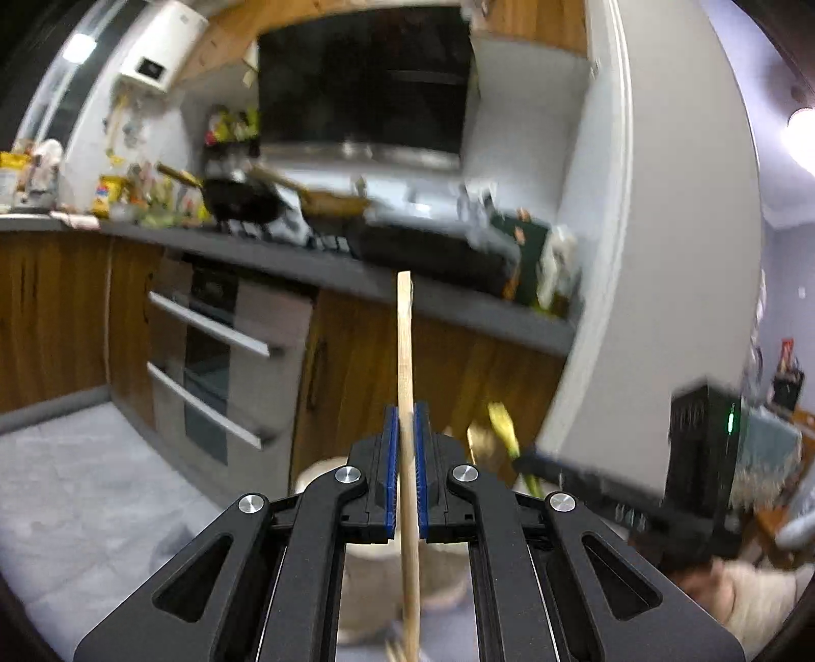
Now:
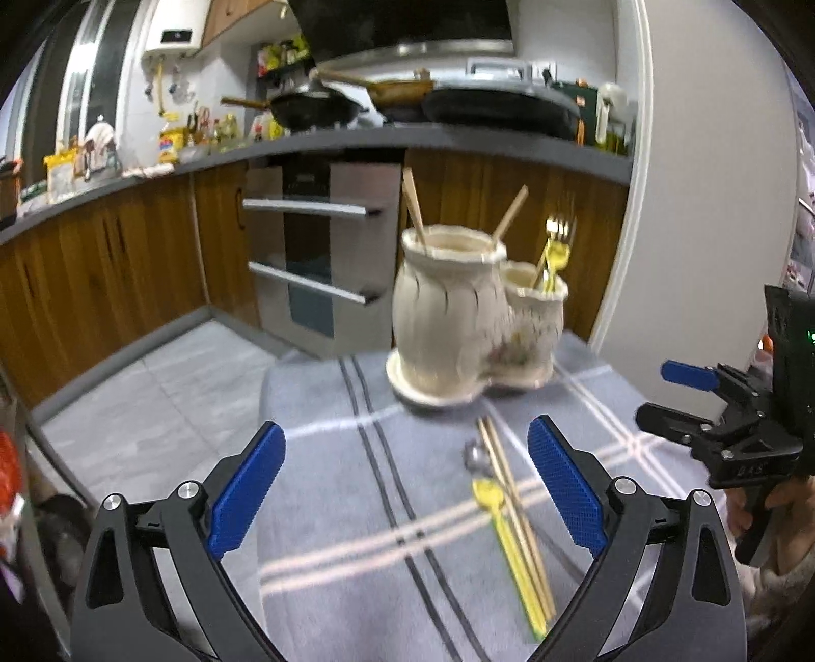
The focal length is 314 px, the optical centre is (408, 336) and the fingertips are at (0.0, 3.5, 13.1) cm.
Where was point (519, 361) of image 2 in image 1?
[430, 588]
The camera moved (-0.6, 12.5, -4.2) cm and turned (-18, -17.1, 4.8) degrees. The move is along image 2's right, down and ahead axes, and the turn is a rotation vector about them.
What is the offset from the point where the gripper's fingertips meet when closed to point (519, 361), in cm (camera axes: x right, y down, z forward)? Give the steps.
Same point in image 1: (430, 588)
Lens distortion: too large to triangulate
Depth by eye ≈ 28.8 cm
Right of the camera ≈ 10.7 cm
Down from the camera ≈ 2.4 cm
From the fingertips = (right, down, depth) − fingertips = (10.7, 2.4, 28.8) − (0.0, 3.5, 13.1) = (10.7, -1.1, 15.7) cm
Between the fingers? no
